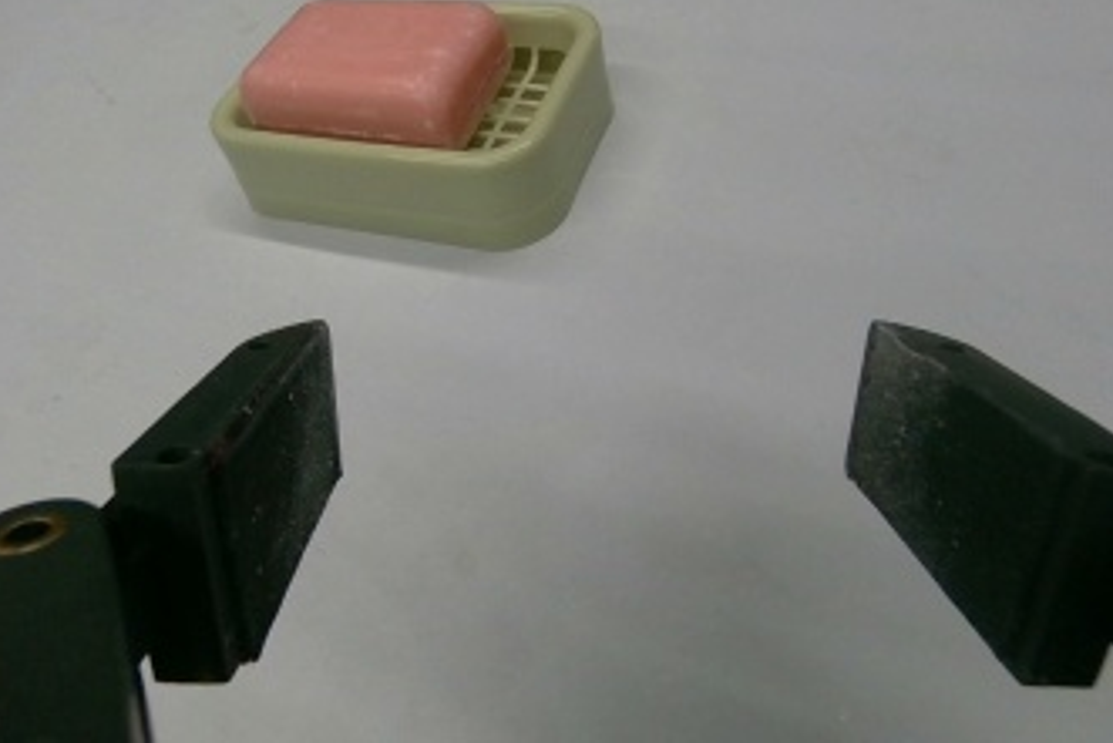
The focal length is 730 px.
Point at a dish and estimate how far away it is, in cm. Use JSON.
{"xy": [529, 173], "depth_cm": 21.1}
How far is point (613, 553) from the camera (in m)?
0.167
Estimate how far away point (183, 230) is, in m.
0.264
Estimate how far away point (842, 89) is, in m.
0.245
